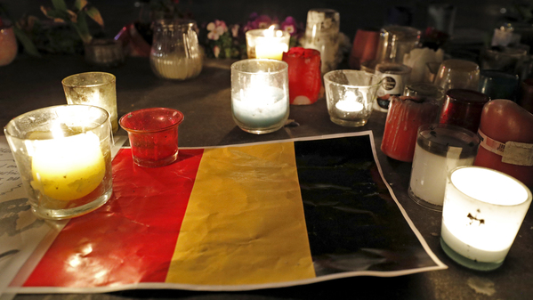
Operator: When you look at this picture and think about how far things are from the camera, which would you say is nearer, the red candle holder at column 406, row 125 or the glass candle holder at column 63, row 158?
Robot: The glass candle holder is nearer the lens.
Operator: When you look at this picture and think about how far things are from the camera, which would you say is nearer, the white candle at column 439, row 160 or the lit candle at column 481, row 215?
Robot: The lit candle is nearer the lens.
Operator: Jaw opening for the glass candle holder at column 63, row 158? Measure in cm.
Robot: It's about 9.3 cm across.
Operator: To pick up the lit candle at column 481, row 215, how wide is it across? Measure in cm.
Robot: I'd estimate 5.9 cm.
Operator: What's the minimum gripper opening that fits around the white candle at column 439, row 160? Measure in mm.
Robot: I'd estimate 52 mm.
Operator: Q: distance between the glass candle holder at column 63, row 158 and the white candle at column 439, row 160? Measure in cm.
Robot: That's roughly 31.4 cm.
